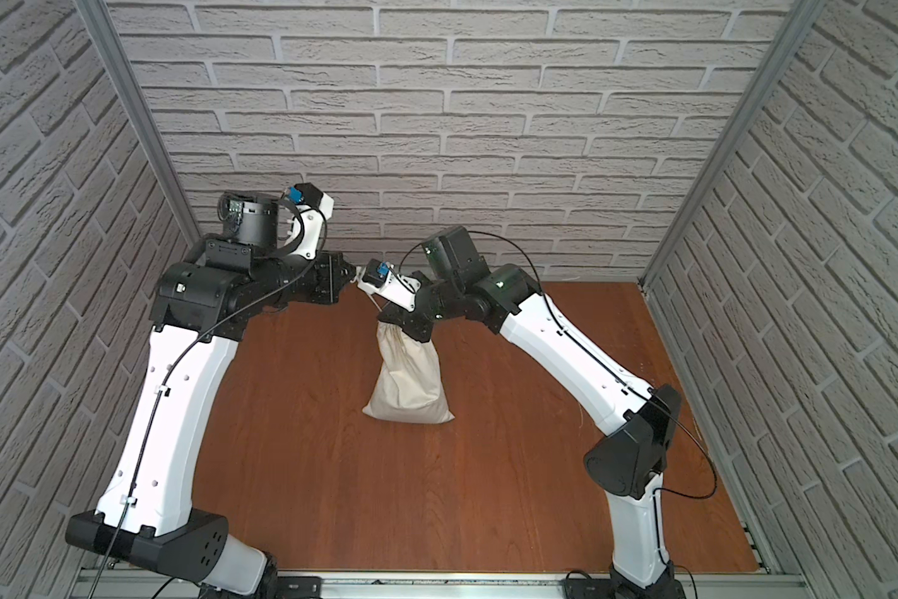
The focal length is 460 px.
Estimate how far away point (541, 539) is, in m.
0.824
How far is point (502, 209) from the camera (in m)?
1.107
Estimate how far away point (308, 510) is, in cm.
85.1
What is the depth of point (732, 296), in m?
0.951
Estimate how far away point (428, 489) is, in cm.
87.9
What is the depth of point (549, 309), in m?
0.563
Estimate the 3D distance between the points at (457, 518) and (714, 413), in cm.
63.0
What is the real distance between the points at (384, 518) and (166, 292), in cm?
59.9
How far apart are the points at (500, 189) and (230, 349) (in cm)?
80.5
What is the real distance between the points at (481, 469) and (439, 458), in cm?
8.6
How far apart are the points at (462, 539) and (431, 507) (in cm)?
7.9
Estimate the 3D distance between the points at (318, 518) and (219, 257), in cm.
57.0
